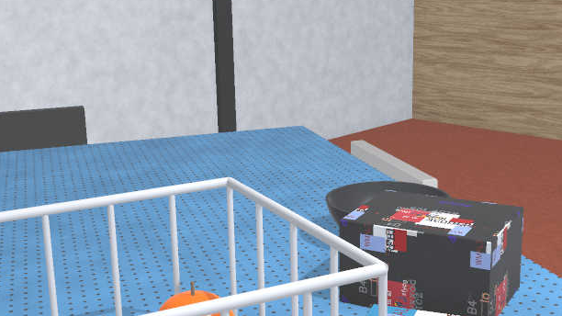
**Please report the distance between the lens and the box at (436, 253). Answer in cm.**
64.3 centimetres

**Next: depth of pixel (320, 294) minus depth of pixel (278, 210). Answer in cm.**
16.8 centimetres

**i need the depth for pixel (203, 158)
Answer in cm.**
120.0 centimetres

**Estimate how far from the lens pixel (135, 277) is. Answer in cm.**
75.8 centimetres

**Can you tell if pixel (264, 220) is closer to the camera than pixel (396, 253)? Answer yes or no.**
No

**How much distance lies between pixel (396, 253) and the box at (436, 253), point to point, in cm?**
3.4 centimetres

